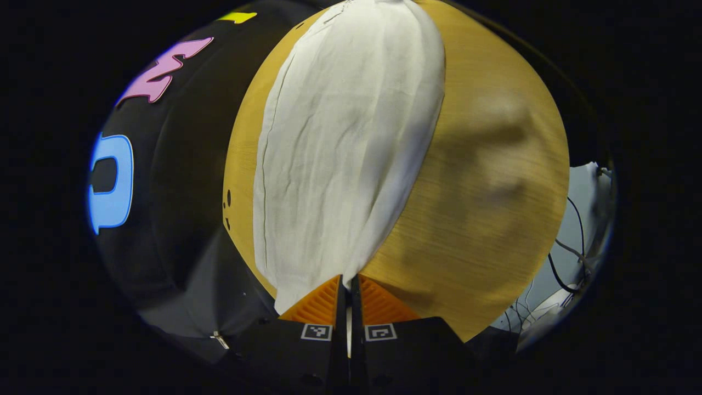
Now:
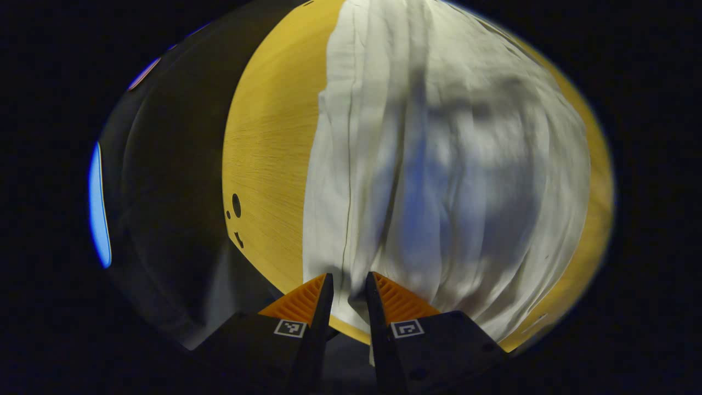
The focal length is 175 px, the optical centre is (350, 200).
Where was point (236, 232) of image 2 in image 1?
[226, 218]
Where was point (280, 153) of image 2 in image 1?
[250, 162]
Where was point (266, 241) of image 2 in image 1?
[240, 218]
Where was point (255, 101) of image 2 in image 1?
[245, 126]
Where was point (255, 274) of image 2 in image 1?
[238, 255]
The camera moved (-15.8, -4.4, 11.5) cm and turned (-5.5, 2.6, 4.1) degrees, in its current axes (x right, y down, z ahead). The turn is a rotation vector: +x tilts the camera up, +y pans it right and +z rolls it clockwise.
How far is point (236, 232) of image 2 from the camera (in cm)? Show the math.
Match in image 1: (226, 218)
Lens distortion: too large to triangulate
Depth ≈ 37.5 cm
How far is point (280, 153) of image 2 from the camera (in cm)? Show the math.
Match in image 1: (250, 162)
Lens distortion: too large to triangulate
Depth ≈ 20.4 cm
